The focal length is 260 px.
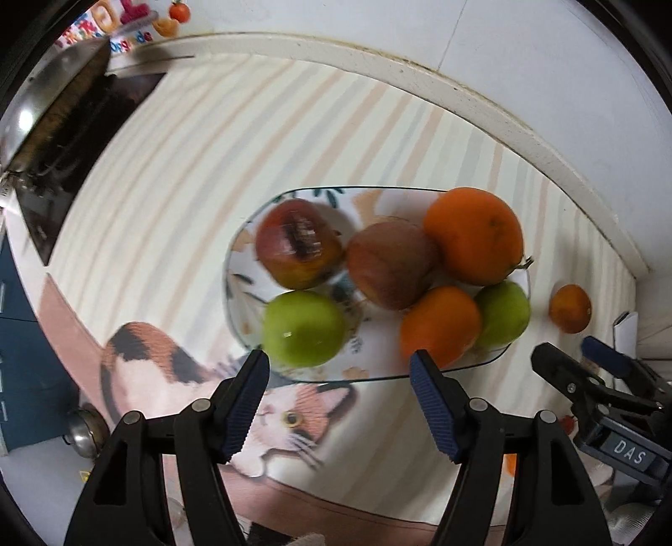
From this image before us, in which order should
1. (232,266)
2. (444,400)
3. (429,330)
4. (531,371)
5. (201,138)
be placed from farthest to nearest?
(201,138), (531,371), (232,266), (429,330), (444,400)

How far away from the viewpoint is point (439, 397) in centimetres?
7.3

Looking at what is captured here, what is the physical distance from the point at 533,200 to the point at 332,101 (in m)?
0.279

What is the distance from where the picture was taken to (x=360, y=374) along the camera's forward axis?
0.609ft

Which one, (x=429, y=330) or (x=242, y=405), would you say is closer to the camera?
(x=242, y=405)

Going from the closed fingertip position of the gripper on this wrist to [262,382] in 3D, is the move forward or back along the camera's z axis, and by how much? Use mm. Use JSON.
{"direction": "back", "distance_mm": 34}

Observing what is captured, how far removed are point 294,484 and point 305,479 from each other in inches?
0.54

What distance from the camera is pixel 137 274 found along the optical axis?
215mm

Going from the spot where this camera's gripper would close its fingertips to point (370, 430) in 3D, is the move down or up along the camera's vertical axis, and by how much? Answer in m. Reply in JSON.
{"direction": "down", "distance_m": 0.095}

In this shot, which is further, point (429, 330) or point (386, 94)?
point (386, 94)

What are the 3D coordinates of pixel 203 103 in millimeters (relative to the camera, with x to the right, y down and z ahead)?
(-183, -247, 250)

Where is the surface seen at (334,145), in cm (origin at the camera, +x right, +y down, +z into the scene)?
(-0.4, -14.6, 24.2)

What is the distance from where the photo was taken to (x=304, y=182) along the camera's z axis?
234 mm

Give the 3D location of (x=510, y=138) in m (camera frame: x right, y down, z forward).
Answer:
(0.228, -0.193, 0.241)

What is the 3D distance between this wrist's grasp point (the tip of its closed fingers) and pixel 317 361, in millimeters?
43

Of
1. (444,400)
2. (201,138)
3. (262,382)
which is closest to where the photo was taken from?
(444,400)

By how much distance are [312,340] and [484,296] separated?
5.28 inches

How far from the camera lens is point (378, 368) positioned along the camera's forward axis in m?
0.189

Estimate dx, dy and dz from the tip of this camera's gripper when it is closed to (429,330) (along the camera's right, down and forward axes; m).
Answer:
(0.059, -0.006, 0.025)

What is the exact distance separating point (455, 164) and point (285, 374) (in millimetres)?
272

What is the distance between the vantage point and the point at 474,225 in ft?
0.497

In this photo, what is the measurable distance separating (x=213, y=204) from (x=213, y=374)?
16.4 cm

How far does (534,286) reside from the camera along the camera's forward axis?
0.747 feet

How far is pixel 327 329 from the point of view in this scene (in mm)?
163

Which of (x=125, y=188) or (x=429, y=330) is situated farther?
(x=125, y=188)

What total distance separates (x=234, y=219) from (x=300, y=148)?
101 mm

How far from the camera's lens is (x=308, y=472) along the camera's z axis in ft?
0.632
